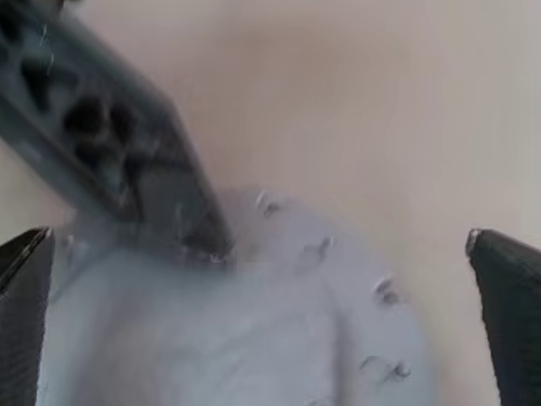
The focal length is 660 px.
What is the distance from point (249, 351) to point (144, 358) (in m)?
0.022

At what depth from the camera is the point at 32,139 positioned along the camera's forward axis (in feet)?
0.386

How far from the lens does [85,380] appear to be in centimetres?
13.5

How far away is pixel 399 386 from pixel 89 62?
8.8cm

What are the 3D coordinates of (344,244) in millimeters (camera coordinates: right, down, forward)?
(17, 9, 156)

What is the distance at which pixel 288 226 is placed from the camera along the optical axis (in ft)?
0.521

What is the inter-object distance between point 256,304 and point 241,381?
0.055 ft

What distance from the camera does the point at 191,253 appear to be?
5.61 inches

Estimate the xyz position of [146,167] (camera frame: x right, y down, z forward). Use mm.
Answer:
(-23, -7, 123)

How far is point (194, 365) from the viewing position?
0.452 feet

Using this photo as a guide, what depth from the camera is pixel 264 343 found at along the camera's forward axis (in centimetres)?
14.1

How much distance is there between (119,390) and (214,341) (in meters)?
0.022

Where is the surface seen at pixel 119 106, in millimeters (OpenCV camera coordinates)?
(-27, -18, 116)

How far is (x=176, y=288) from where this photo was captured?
0.145 m

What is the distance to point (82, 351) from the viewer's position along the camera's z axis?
13.8cm

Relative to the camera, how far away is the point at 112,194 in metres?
0.123
